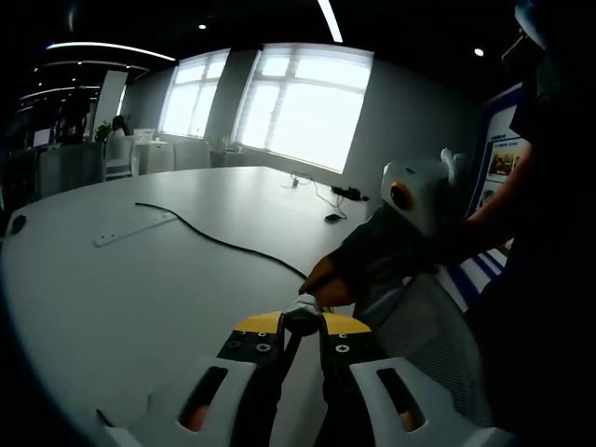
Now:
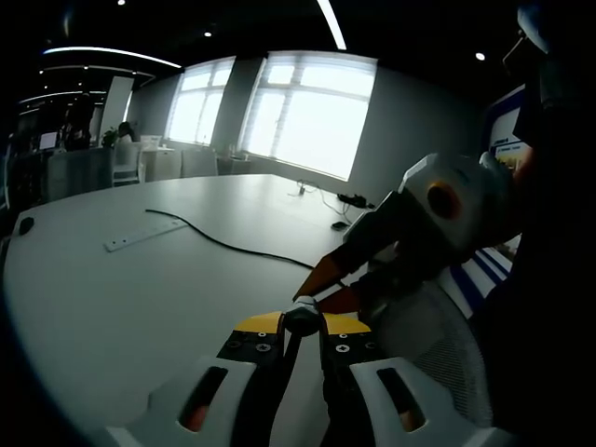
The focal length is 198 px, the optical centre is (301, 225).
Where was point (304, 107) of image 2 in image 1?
[298, 99]
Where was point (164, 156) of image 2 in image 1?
[157, 150]
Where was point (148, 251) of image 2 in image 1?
[136, 246]
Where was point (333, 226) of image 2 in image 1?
[327, 219]
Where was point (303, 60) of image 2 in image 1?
[298, 53]
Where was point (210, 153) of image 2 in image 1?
[204, 145]
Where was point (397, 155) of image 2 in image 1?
[392, 148]
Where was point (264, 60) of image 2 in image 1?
[258, 52]
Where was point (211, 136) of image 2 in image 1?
[205, 129]
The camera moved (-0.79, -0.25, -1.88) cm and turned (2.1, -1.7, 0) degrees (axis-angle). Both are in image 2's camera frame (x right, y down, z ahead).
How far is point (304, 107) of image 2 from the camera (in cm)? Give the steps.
Same point in image 1: (298, 99)
Lens distortion: too large to triangulate
Depth ≈ 248.6 cm
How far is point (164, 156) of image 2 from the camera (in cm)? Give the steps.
Same point in image 1: (157, 150)
Lens distortion: too large to triangulate
Depth ≈ 284.6 cm
